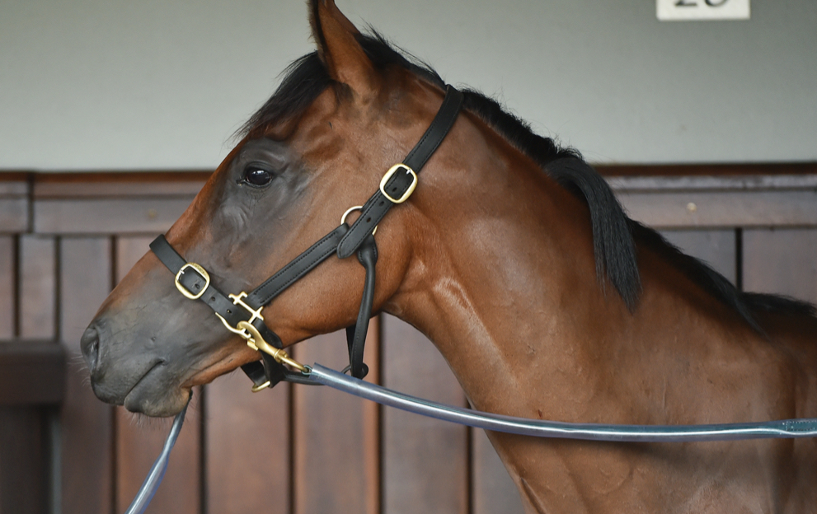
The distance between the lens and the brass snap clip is 1062 millimetres.
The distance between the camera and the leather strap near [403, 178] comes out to 1055 millimetres.
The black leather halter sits 1060 millimetres from the camera.
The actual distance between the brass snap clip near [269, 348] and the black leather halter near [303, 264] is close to 122 millimetres.
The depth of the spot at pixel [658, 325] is 1099 millimetres.
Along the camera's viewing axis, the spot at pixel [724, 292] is 1176 millimetres out.
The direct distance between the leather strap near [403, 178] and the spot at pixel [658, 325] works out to 407 millimetres.
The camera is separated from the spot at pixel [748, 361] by 1110 millimetres.
